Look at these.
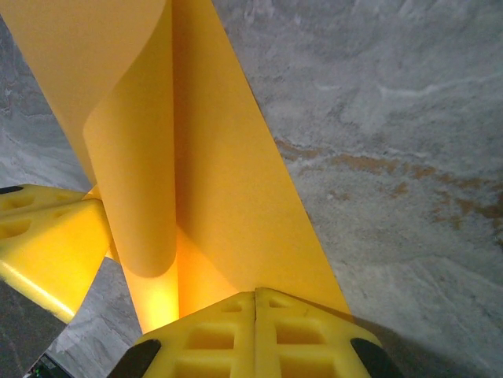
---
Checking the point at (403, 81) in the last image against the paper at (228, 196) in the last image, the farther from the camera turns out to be the paper at (228, 196) in the last image.
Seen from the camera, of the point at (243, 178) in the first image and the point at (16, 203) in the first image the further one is the point at (16, 203) in the first image.
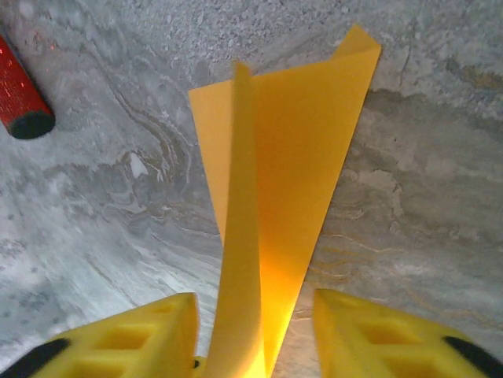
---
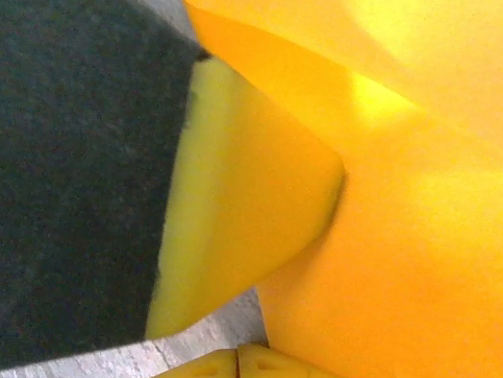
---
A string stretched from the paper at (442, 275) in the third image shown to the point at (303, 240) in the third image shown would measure 1 inch.
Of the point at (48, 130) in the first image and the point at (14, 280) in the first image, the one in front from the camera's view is the point at (14, 280) in the first image.
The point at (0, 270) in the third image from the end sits 3 inches from the camera.
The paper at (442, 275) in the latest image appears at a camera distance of 3 inches.
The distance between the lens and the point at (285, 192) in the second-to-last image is 5 inches.
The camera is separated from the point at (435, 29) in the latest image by 3 inches.
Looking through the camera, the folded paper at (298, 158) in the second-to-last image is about 5 inches away.
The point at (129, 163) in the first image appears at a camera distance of 3 inches.
